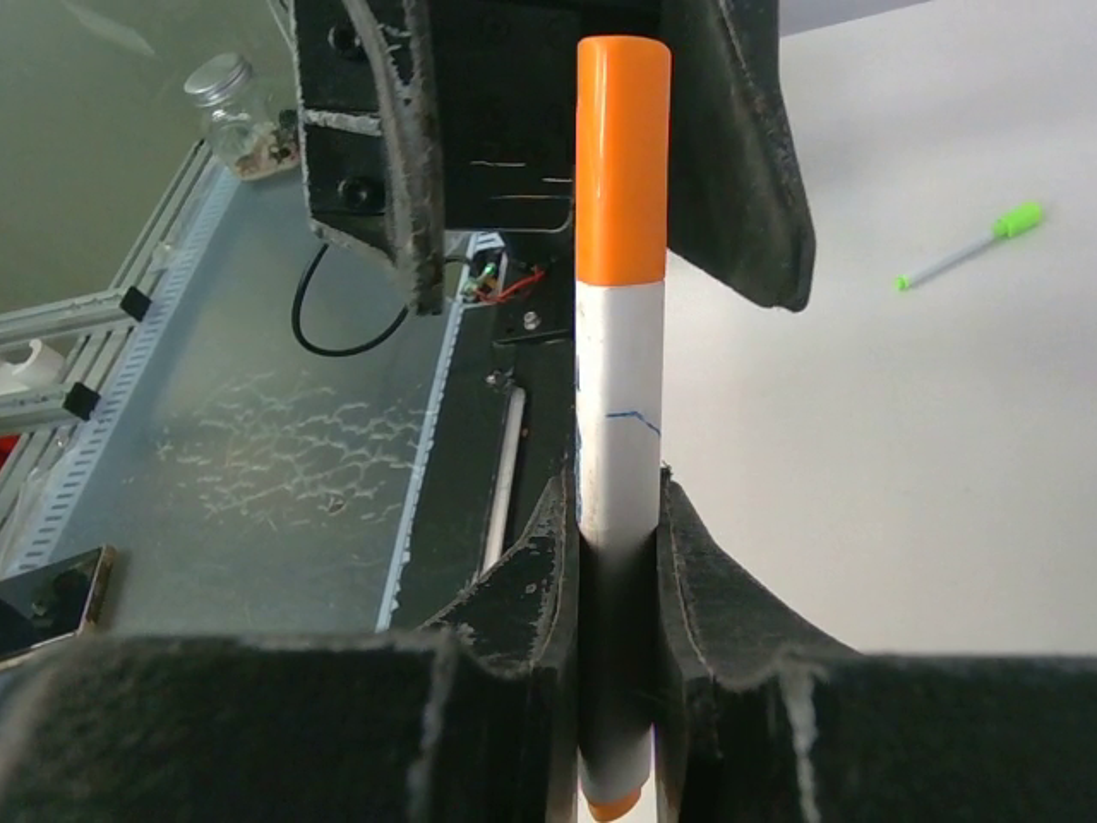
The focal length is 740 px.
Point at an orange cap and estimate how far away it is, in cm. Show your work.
Location: (621, 179)
Opposite edges: (576, 160), (666, 162)
Size in pixels = √((666 - 576)² + (162 - 160)²) = 90 px
Physical size ≈ 1.2 cm
Depth = focal length · physical size / size in pixels = 740 · 1.2 / 90 = 9.9 cm
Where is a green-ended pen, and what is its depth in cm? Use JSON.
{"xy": [1025, 215], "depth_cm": 49.1}
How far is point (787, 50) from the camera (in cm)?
68.6
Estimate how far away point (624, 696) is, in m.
0.12
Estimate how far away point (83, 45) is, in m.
1.25
